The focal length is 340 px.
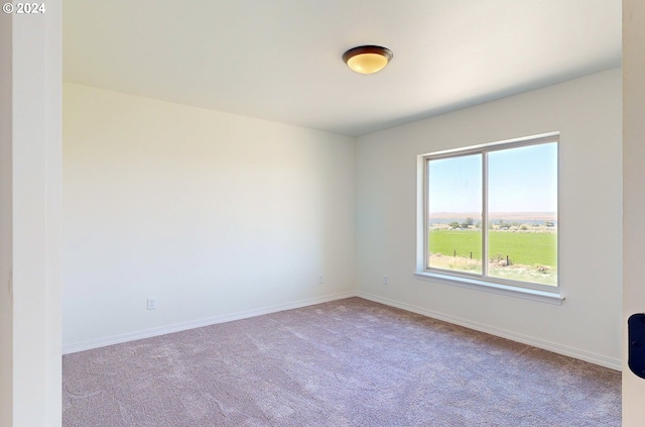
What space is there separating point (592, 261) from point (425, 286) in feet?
5.85

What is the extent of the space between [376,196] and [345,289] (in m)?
1.52

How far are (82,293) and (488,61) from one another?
4.12 m

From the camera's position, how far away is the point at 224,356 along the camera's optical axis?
3.03m

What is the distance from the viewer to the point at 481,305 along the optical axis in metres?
3.72

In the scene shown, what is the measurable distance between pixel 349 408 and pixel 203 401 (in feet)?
3.31

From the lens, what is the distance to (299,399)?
2.35m

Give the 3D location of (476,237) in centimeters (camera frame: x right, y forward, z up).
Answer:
(183, 400, -29)

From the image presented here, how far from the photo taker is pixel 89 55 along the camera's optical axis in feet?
8.41

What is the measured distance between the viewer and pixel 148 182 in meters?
3.54

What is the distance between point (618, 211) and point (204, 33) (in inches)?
138

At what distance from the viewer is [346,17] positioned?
82.5 inches

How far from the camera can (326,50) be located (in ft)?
8.21

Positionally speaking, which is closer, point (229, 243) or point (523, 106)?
point (523, 106)

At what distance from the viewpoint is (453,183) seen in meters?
4.25

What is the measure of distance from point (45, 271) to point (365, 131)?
483cm

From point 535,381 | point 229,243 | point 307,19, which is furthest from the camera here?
point 229,243

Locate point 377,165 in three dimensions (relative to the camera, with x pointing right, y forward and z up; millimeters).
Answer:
(811, 4953, 715)

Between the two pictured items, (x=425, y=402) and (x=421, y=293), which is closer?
(x=425, y=402)

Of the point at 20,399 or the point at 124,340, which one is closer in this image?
the point at 20,399

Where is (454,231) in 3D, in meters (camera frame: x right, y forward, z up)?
(1.66, 4.24, -0.23)

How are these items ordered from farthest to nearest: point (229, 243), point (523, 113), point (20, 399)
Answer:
point (229, 243), point (523, 113), point (20, 399)

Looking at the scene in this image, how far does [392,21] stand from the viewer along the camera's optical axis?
2131 millimetres
